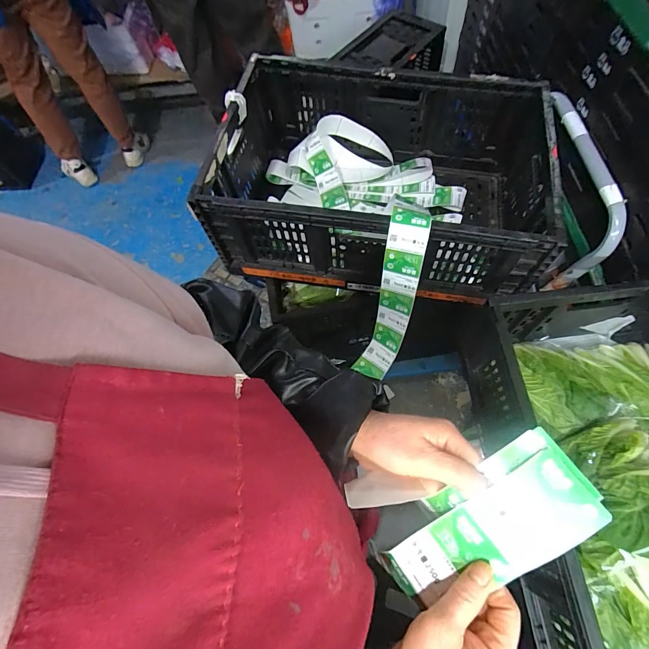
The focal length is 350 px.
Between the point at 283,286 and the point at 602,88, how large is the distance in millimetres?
747

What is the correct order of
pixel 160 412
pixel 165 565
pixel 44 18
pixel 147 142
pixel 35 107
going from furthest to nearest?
pixel 147 142 → pixel 35 107 → pixel 44 18 → pixel 160 412 → pixel 165 565

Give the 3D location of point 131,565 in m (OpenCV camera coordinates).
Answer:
(-0.079, 0.101, 0.158)

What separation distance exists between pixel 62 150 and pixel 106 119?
9.25 inches

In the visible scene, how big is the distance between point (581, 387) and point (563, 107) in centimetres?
57.5

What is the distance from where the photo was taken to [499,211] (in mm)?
773

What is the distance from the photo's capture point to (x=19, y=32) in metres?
1.221

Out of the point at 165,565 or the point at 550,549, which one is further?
the point at 550,549

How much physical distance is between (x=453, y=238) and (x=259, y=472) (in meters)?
0.454

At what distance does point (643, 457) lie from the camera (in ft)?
1.611

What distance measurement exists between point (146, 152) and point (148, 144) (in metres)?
0.061

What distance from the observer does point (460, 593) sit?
0.253 m

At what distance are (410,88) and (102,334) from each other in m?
0.746

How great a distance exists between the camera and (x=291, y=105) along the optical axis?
785 mm

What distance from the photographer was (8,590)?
134mm

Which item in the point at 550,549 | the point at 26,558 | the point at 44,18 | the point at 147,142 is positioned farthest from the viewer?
the point at 147,142

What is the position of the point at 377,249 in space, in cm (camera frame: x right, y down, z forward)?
(9.9, -13.4, 61.8)

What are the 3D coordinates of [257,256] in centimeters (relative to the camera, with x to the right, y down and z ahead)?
(-12.6, -13.6, 71.5)

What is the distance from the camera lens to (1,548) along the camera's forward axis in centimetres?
13.8

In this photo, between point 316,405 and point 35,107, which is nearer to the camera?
point 316,405

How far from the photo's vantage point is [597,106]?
632 millimetres

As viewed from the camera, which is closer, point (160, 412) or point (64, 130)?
point (160, 412)

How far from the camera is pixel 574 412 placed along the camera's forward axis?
0.544 metres
